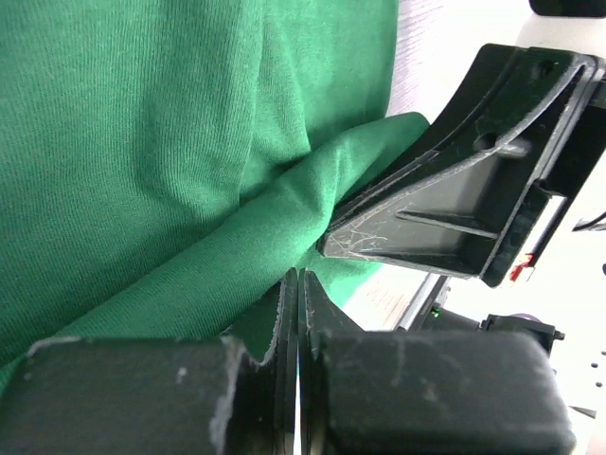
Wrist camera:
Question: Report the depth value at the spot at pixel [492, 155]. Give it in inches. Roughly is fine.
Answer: 6 in.

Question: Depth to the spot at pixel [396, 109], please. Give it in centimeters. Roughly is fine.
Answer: Depth: 24 cm.

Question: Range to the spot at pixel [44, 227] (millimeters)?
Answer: Roughly 80 mm.

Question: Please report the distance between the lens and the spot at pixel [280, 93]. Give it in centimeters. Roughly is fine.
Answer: Roughly 13 cm.

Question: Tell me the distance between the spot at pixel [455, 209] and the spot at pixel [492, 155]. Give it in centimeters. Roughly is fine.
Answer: 3 cm or so.

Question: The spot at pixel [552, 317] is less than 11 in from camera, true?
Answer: No

